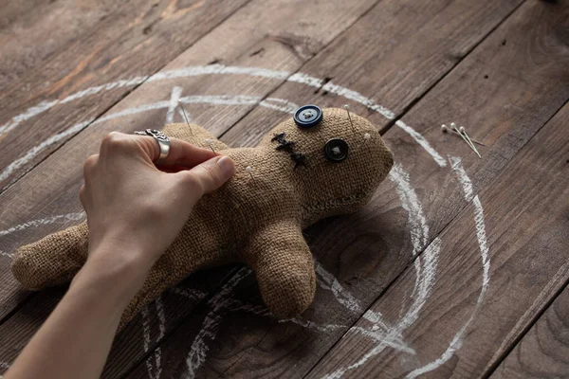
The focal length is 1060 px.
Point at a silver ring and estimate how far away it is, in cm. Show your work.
Pixel: (158, 139)
Opposite edges: (147, 129), (168, 153)
Apparent size = sqrt((168 - 147)^2 + (153 - 129)^2) = 32 px
Actual size: about 2.1 cm
Distance from the camera = focal length * actual size / apparent size = 1060 * 2.1 / 32 = 69.6 cm
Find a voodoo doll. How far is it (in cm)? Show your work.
Pixel: (248, 210)
Opposite edges: (27, 287), (391, 153)
Apparent size = sqrt((391 - 27)^2 + (287 - 153)^2) = 388 px
Actual size: about 26.1 cm
Distance from the camera = focal length * actual size / apparent size = 1060 * 26.1 / 388 = 71.3 cm
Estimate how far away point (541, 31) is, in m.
0.88
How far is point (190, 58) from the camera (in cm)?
89.9
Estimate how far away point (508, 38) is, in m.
0.88
